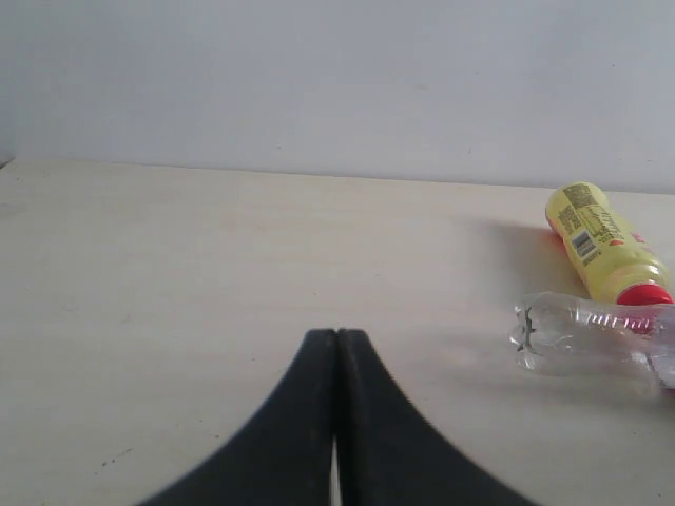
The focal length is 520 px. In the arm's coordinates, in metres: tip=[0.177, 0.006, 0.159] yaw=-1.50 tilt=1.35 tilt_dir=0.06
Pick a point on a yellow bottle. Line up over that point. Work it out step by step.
Yellow bottle: pixel (601, 237)
Where the gripper would land: below the picture
Offset right in the picture: about 0.257 m
Offset up in the picture: about 0.324 m
Picture right, in the arm's axes = (cos(yaw), sin(yaw)) = (cos(-1.50), sin(-1.50)) = (0.071, -0.997)
Picture up, in the arm's axes = (-sin(yaw), cos(yaw)) = (0.997, 0.071)
Move = offset right * picture right + offset up * picture up = 0.257 * (0.071, -0.997) + 0.324 * (0.997, 0.071) = (0.341, -0.233) m
Goal = tip + move = (0.177, 0.006) + (0.341, -0.233) = (0.518, -0.227) m
Length of the move = sqrt(0.341^2 + (-0.233)^2) = 0.413 m
Lined up before moving (within 0.02 m)? 0.413 >= 0.02, so no
